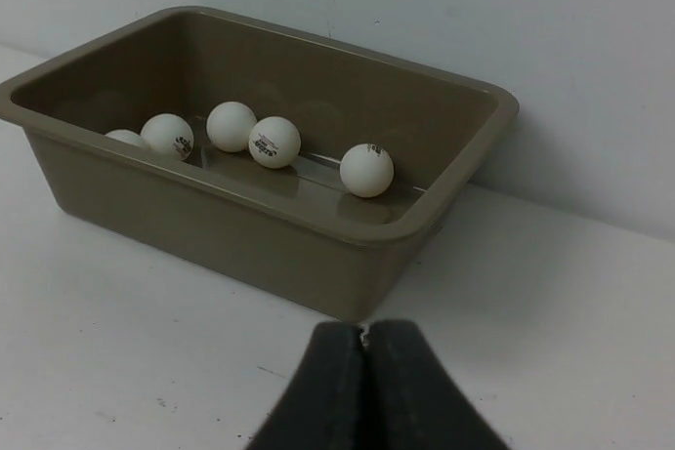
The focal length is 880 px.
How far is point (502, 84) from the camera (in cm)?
65.7
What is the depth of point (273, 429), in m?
0.087
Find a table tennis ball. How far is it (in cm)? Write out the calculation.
Location: (364, 163)
Opposite edges: (347, 151), (385, 189)
Span in pixels = √((385 - 347)² + (189 - 151)²) = 54 px
True span ≈ 4.0 cm
Distance from the camera = focal length × true span / span in pixels = 880 × 4.0 / 54 = 65.2 cm
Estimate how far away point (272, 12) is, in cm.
72.0
